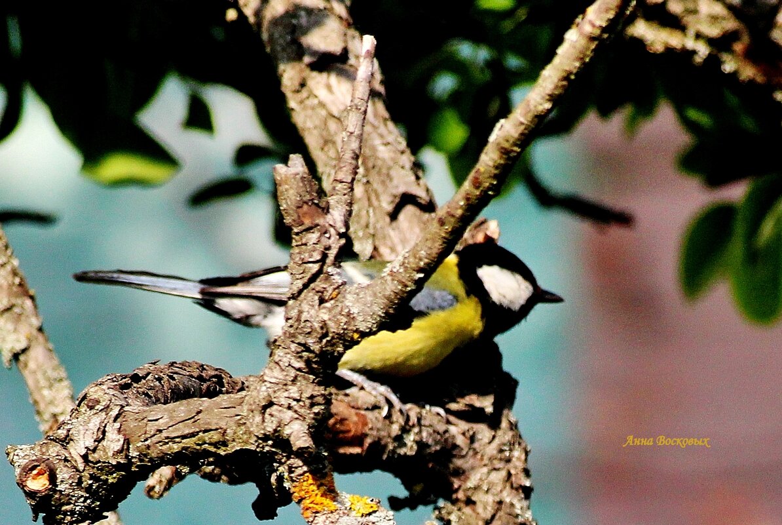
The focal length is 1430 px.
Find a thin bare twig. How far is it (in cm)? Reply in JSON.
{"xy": [576, 204], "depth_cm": 41.2}
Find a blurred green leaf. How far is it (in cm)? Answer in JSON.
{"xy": [706, 248], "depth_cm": 41.8}
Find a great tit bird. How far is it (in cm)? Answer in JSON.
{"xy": [410, 336], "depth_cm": 41.0}
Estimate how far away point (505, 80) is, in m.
0.392
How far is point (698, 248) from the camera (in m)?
0.418
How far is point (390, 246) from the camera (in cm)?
37.6
